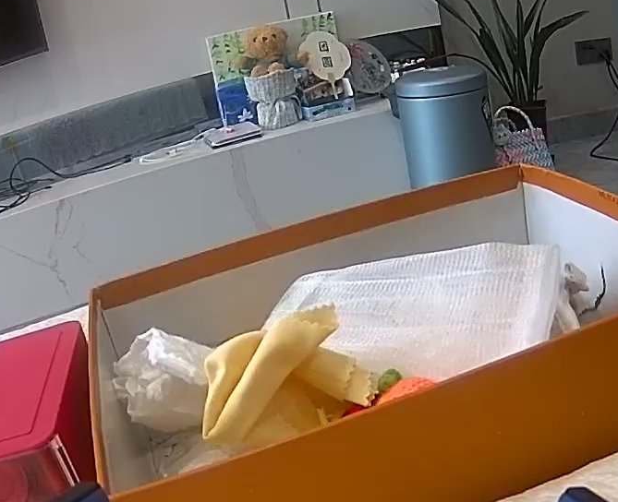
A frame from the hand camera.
Operator: From the camera, how far is the spot at pixel (93, 77) (feet)?
Robot: 6.1
Operator: Now find how far the spot at pixel (195, 200) is from the spot at pixel (84, 220). Use feet.
Robot: 1.0
Operator: Tell me the distance between the camera and the spot at pixel (57, 280). Use feet.
Robot: 5.8
Operator: With the spot at pixel (44, 434) as zero, what's the depth of the spot at pixel (306, 131) (feet)?
Robot: 5.2
Operator: Could you estimate how far the spot at pixel (84, 220) is from the camera (feet)?
Robot: 5.7
